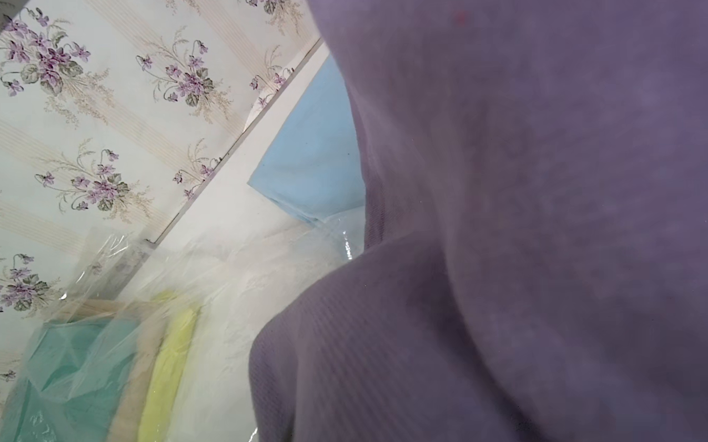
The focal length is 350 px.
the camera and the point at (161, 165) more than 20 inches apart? Yes.
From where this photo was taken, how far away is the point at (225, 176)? 64.9 centimeters.
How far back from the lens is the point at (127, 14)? 48.5 centimeters.
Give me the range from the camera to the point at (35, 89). 45.6 centimeters.
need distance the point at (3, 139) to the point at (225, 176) 30.5 centimeters.
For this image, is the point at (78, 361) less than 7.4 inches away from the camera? No.
